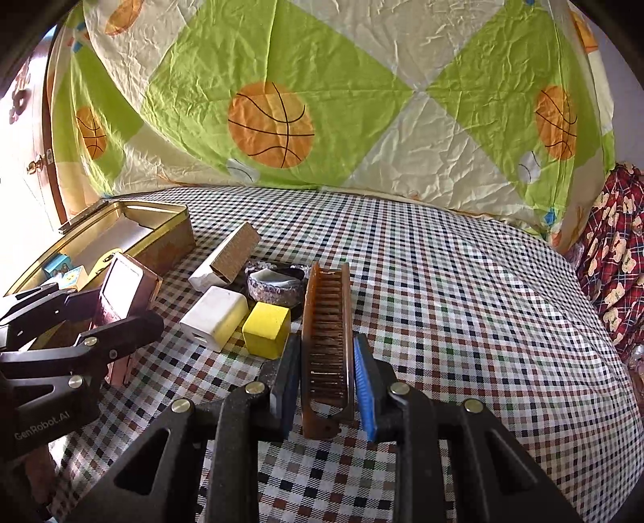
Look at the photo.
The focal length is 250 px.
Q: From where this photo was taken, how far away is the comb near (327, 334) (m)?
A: 0.118m.
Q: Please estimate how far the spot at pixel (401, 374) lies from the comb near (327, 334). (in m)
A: 0.081m.
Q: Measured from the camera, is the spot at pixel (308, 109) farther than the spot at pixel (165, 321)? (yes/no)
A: Yes.
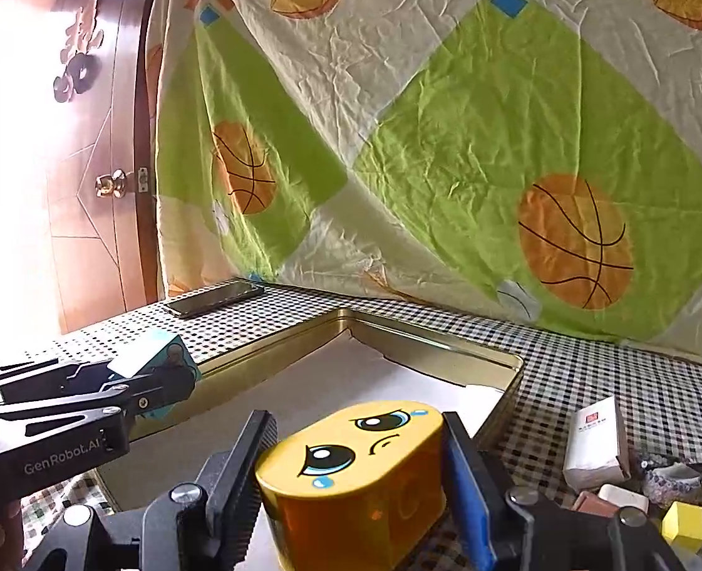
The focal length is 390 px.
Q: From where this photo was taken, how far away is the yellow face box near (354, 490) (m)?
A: 0.072m.
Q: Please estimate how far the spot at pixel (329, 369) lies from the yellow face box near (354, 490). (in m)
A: 0.281m.
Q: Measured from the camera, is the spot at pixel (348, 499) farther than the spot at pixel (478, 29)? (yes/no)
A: No.
